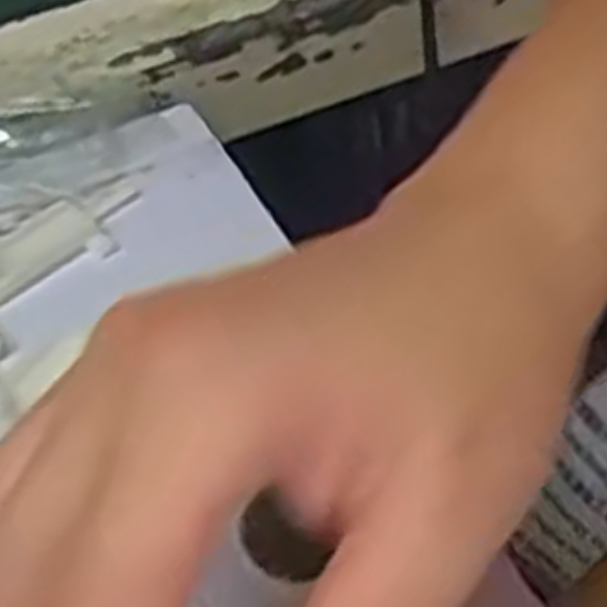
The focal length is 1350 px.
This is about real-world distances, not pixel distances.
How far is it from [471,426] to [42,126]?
9.96 inches

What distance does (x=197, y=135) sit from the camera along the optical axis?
44.7cm

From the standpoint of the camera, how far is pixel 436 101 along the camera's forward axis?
520mm

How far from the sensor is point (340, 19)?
19.02 inches

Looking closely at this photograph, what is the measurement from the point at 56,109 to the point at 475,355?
25.0cm

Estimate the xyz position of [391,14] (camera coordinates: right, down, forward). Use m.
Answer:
(0.032, -0.106, 0.489)

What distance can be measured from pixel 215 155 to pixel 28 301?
0.258ft

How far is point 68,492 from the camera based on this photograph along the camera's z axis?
22.1 centimetres

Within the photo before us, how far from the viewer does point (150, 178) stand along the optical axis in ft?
1.427

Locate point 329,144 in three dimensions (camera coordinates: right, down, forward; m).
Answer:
(0.010, -0.060, 0.511)

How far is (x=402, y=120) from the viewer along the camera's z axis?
51.9 cm

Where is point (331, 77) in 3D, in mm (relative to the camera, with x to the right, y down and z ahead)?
(10, -83, 497)

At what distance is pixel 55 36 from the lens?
466mm

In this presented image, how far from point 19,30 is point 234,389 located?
29.7 cm

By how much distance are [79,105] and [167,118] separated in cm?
2.9

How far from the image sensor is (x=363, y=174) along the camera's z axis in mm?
518

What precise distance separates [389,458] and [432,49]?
31.5cm

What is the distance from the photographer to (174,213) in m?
0.424
